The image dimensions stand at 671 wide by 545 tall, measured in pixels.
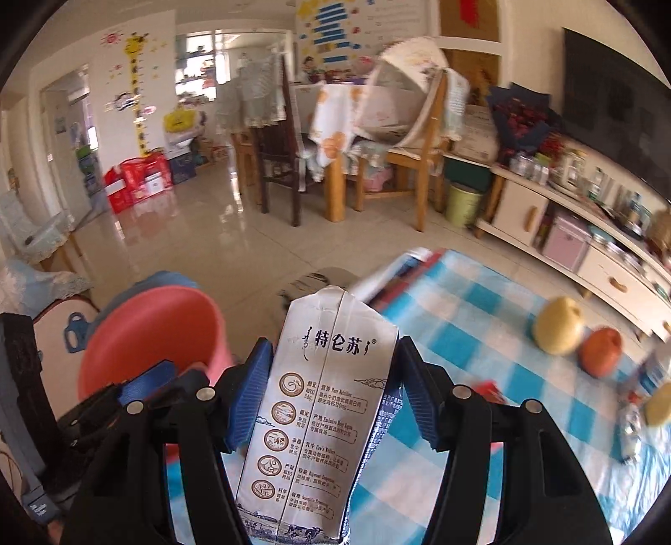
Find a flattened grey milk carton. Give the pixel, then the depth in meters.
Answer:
(322, 419), 0.091 meters

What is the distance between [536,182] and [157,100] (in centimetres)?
358.2

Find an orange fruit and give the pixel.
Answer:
(600, 352)

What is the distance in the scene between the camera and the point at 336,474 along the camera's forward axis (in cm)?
7.9

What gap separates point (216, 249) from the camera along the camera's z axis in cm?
132.6

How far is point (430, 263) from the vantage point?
0.427 meters

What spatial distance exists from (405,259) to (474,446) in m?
0.352

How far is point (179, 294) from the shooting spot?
30.5cm

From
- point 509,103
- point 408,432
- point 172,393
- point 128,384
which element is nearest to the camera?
point 172,393

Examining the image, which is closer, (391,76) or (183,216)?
(391,76)

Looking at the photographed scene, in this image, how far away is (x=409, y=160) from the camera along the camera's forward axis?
3.924ft

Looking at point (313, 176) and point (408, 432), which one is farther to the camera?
point (313, 176)

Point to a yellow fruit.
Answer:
(558, 325)

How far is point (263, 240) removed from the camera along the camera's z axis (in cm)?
135.5

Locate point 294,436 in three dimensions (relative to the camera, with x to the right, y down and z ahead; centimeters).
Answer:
(-1.7, 6.3, 8.8)

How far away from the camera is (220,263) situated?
1216 millimetres

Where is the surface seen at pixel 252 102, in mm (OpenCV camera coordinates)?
(-421, -870, 1019)

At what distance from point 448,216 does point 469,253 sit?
370mm

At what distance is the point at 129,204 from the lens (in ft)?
6.638

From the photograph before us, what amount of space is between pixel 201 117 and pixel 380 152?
8.062 ft

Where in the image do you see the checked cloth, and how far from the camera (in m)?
[482, 336], 0.303 m
